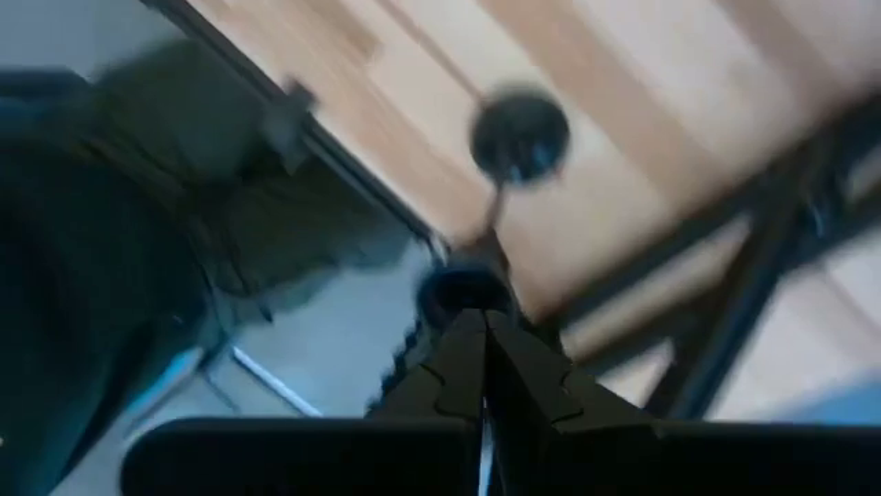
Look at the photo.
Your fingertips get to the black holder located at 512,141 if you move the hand 1.4 inches right, 0.8 inches up and 8.5 inches forward.
